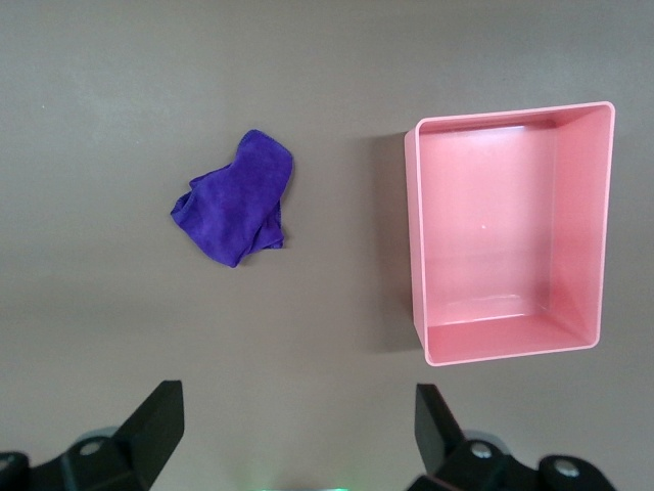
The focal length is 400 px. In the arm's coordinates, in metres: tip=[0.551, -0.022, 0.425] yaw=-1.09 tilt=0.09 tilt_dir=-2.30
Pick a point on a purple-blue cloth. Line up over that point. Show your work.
Purple-blue cloth: at (230, 212)
Going straight down, the gripper lands at: (309, 229)
Offset right in the picture ≈ -0.107 m
Offset up in the picture ≈ 0.033 m
Picture right, in the arm's axes = (cos(yaw), sin(yaw)) = (cos(-1.09), sin(-1.09)) = (0.462, -0.887)
Picture up, in the arm's axes = (-sin(yaw), cos(yaw)) = (0.887, 0.462)
Move = offset right · picture right + offset up · picture up = -0.107 · (0.462, -0.887) + 0.033 · (0.887, 0.462) = (-0.020, 0.110) m
Goal = tip + move = (0.551, -0.022) + (-0.020, 0.110) = (0.531, 0.088) m
Distance to move = √((-0.020)² + 0.110²) = 0.112 m
Already lined up (within 0.02 m)? 0.112 ≥ 0.02, so no
